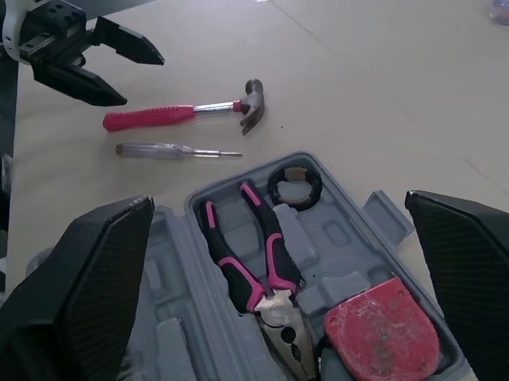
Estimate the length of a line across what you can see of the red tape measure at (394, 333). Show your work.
Physical size ≈ 5.8 cm
Opposite edges: (345, 365), (425, 314)
Size in pixels = sqrt((425 - 345)^2 + (365 - 314)^2) = 95 px
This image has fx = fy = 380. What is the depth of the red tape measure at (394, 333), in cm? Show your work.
Depth = focal length * physical size / size in pixels = 380 * 5.8 / 95 = 23.2 cm
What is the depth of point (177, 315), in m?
0.251
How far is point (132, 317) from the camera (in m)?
0.082
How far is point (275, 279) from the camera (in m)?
0.250
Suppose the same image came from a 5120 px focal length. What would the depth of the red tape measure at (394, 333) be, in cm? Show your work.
Depth = focal length * physical size / size in pixels = 5120 * 5.8 / 95 = 312.6 cm
